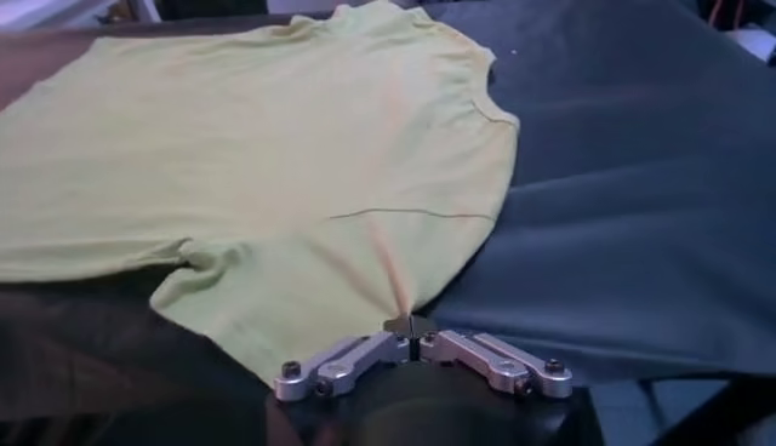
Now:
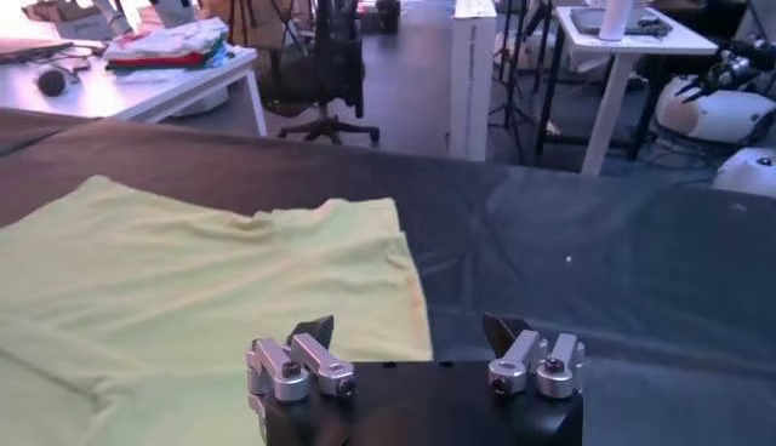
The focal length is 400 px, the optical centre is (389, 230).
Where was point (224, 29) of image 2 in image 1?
out of view
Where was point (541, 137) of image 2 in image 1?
hidden
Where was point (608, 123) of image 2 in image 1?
out of view
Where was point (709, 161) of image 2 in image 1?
hidden
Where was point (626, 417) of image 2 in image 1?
[569, 124]
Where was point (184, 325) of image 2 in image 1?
[163, 145]
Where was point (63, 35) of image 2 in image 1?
out of view
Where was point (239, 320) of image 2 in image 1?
[217, 132]
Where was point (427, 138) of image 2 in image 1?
hidden
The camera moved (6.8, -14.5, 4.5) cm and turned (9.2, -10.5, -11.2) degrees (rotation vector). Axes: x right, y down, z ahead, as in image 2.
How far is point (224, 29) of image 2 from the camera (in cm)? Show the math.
Same point in image 1: out of view, so can't triangulate
Depth by eye ≈ 116.9 cm
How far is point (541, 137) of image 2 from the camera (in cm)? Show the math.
Same point in image 1: hidden, so can't triangulate
Depth by eye ≈ 222.1 cm
